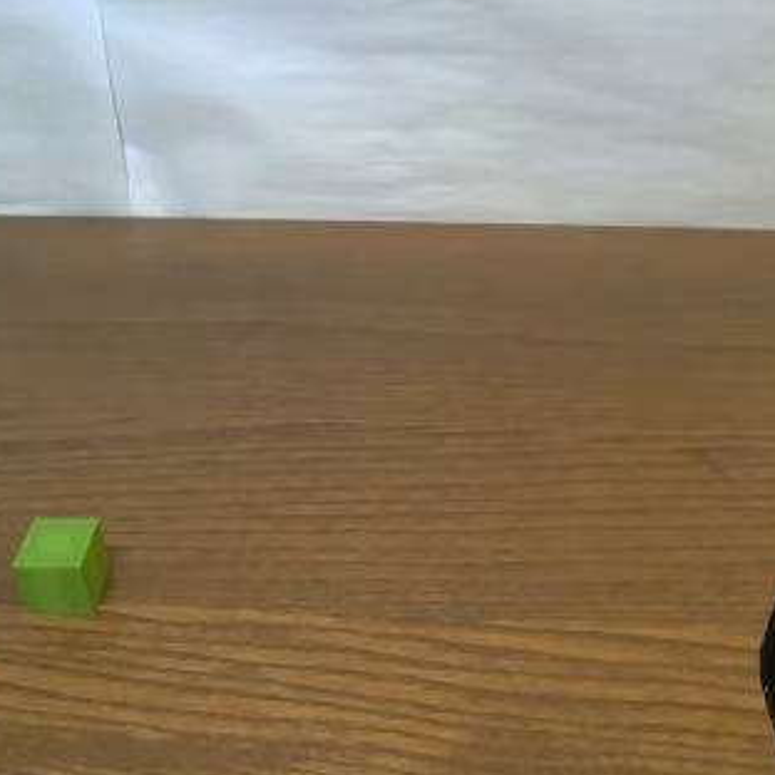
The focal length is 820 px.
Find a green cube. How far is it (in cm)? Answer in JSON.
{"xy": [63, 565], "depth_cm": 30.7}
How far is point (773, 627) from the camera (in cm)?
9.7
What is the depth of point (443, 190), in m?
0.621
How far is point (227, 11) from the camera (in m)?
0.559
